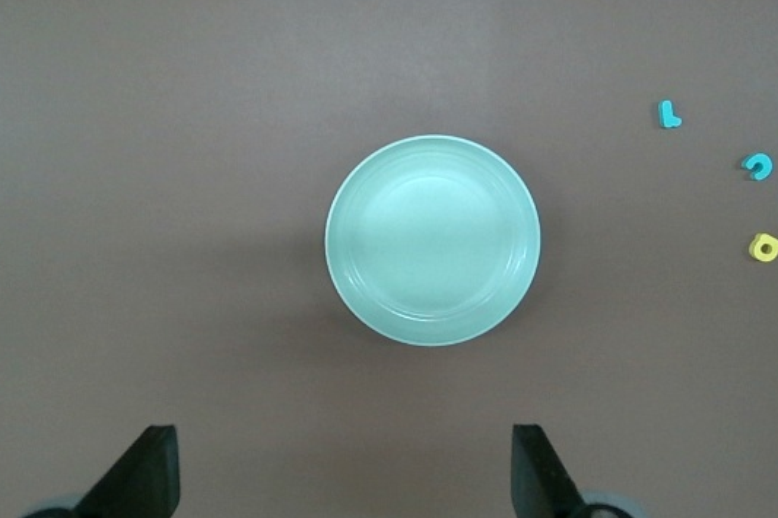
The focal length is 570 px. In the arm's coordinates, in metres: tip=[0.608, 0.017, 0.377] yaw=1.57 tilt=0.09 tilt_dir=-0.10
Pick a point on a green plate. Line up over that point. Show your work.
Green plate: pixel (431, 223)
Going straight down, the gripper lands at: (375, 219)
Gap right in the image: about 0.053 m
Gap up in the image: about -0.006 m
Image right, in the arm's axes = (cos(yaw), sin(yaw)) = (cos(1.57), sin(1.57)) = (0.001, 1.000)
Image up, in the arm's axes = (-sin(yaw), cos(yaw)) = (-1.000, 0.001)
Move = gap right * image right + gap up * image up = 0.053 * (0.001, 1.000) + (-0.006) * (-1.000, 0.001) = (0.006, 0.053) m
New position = tip + move = (0.608, 0.017) + (0.006, 0.053) = (0.614, 0.070) m
Distance to move = sqrt(0.006^2 + 0.053^2) = 0.053 m
Lined up already (within 0.02 m)? 0.053 >= 0.02, so no
